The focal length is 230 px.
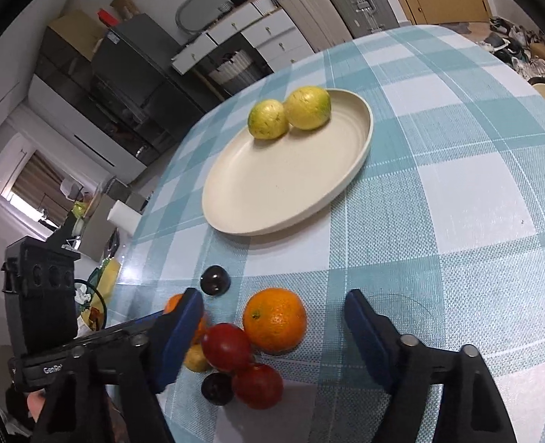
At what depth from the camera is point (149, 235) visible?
0.379 metres

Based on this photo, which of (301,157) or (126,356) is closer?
(126,356)

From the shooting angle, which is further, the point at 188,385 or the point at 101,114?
the point at 101,114

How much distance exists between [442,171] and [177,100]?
218.5 cm

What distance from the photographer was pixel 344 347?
0.120 m

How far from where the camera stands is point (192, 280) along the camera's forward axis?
23.9cm

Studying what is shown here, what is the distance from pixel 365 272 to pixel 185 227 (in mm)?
251

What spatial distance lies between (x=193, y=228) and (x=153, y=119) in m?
2.347

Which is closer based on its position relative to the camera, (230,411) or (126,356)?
(126,356)

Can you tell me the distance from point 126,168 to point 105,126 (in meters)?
0.740

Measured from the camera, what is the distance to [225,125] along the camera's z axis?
1.484ft

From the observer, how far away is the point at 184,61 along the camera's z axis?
1482 millimetres

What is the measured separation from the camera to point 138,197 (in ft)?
5.315

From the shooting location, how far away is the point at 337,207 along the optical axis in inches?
7.11

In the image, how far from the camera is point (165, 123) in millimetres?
2065

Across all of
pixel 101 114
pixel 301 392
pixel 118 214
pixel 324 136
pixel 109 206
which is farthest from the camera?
pixel 101 114

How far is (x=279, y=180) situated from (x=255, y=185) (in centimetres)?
3.3

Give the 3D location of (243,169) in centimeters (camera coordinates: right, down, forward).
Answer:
(-3.7, -6.6, 28.9)

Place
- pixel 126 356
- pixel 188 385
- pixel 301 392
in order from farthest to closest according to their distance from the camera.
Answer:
pixel 188 385 > pixel 301 392 > pixel 126 356

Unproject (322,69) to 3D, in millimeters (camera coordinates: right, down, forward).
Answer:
(90, -278, 356)

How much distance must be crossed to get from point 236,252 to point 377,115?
7.98 inches

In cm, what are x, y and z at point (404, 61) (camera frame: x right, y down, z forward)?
(18.9, -23.5, 23.8)

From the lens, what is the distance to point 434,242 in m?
0.120
